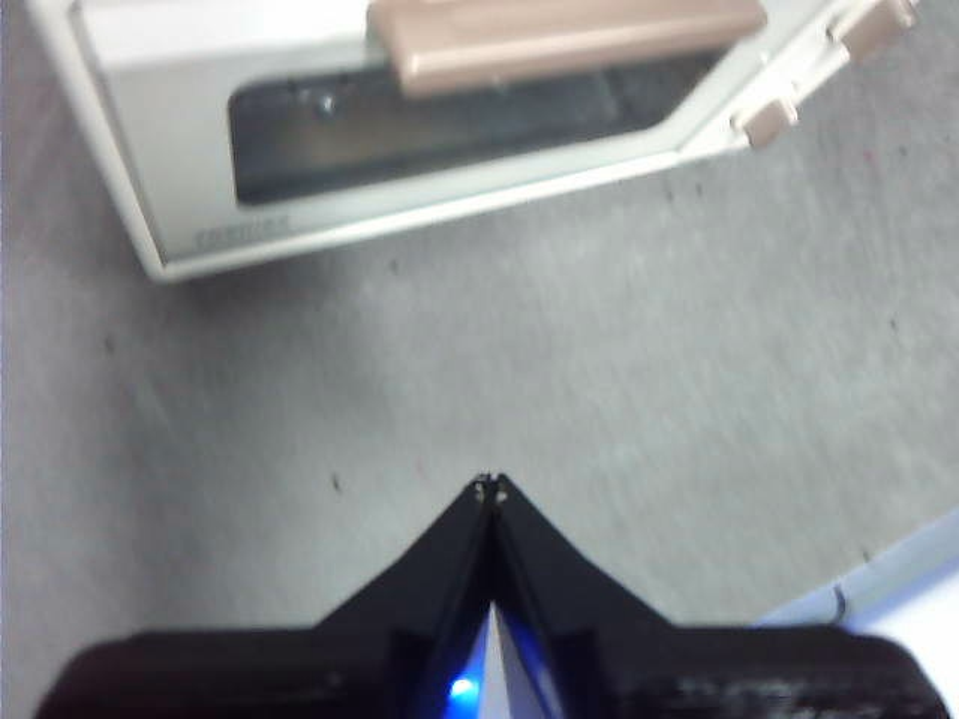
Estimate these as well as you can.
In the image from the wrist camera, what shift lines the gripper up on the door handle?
You'd go 21 mm to the right and 90 mm up.
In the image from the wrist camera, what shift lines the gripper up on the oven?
You'd go 84 mm to the left and 89 mm up.
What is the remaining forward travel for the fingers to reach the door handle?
124 mm ahead.
